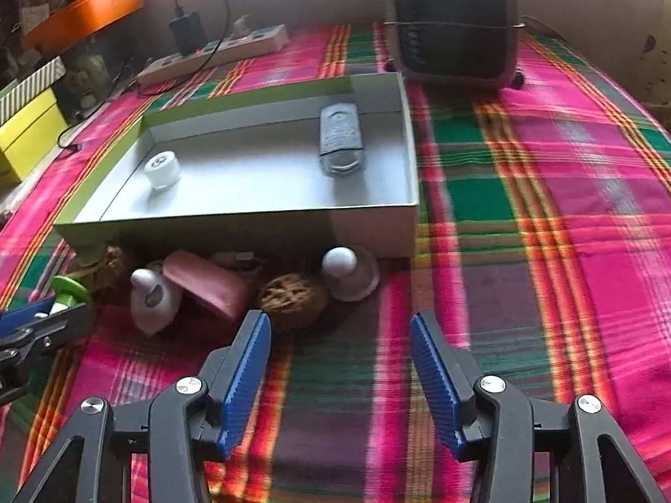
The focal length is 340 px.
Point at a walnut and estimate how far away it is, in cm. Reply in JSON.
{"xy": [292, 297], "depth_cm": 13.6}
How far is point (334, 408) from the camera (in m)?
0.123
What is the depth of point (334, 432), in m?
0.116
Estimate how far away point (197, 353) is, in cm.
14.7
